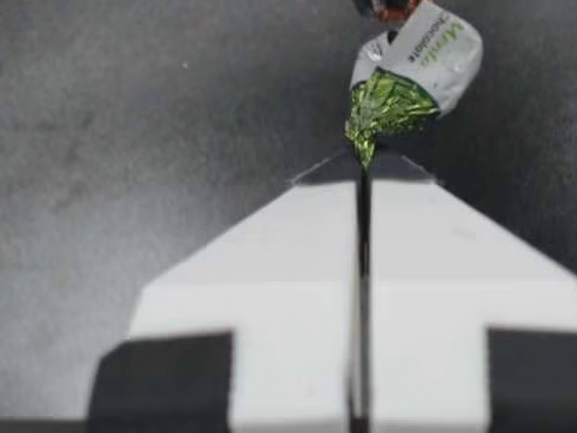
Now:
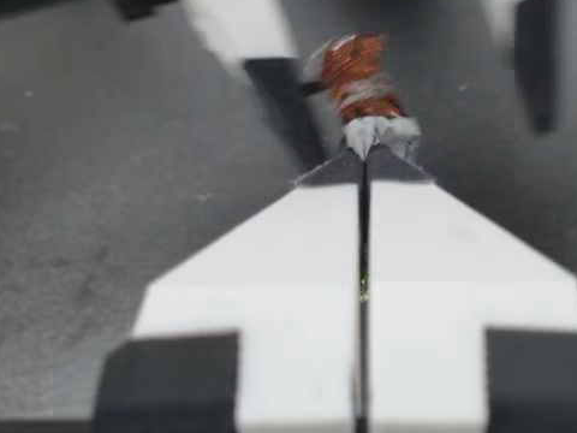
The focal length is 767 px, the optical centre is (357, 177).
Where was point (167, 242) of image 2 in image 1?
[153, 110]
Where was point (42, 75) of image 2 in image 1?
out of view
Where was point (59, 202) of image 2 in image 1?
[39, 63]
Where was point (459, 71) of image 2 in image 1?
out of view
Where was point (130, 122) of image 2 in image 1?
out of view
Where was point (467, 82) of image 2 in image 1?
out of view
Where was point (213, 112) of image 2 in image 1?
out of view
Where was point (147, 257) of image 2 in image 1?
[133, 125]
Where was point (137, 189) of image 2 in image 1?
[119, 53]
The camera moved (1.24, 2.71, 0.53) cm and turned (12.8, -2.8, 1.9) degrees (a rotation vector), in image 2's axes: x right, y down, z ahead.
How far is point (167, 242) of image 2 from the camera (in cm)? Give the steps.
In image 1: (153, 110)
Lens distortion: small
Corrected for the turn = (153, 110) rotated by (-12.8, 2.8, -1.9) degrees = (192, 288)
Disparity in y = 288 − 242 = 46 px
Pixels from centre = 288 − 177 = 111 px
Depth = (focal length × move down − pixels from centre × move ahead) ÷ disparity = (767 × 2.71 − 111 × 0.53) ÷ 46 = (2078.57 − 58.83) ÷ 46 = 2019.74 ÷ 46 = 43.9 cm
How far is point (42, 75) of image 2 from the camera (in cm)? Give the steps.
In image 1: out of view, so can't triangulate
Depth by eye ≈ 53.8 cm
